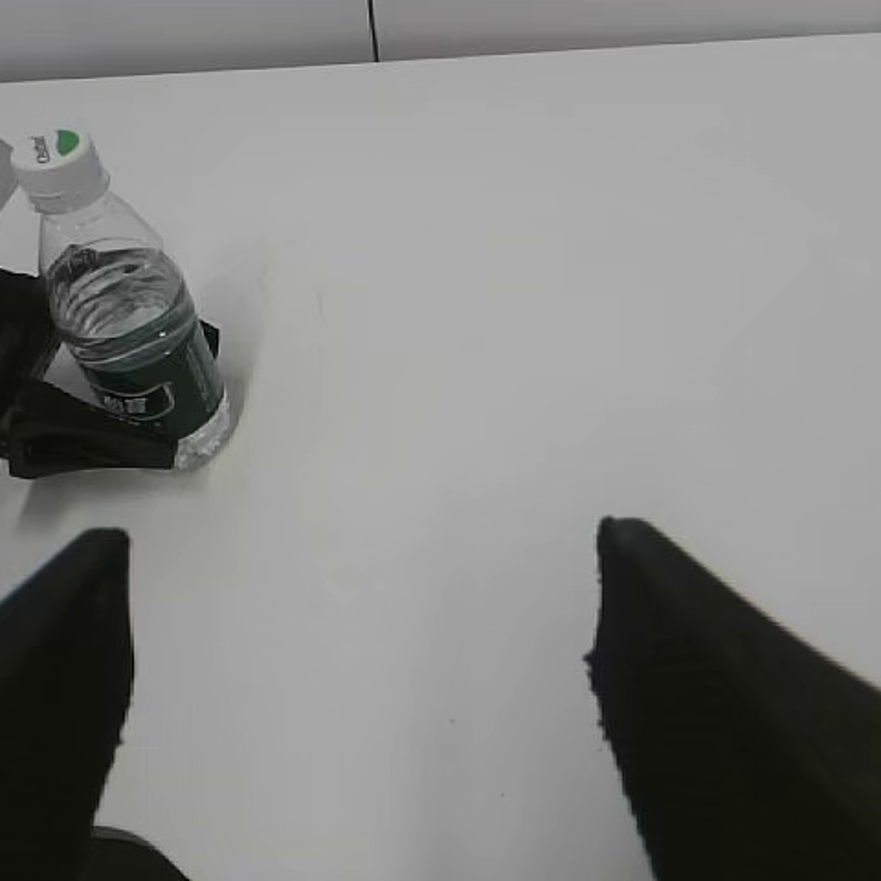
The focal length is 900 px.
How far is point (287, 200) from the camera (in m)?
0.60
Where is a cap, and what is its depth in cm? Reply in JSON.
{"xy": [61, 173], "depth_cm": 33.8}
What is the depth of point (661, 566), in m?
0.10
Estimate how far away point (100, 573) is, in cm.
10.6
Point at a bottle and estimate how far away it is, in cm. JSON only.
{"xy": [122, 307], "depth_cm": 38.2}
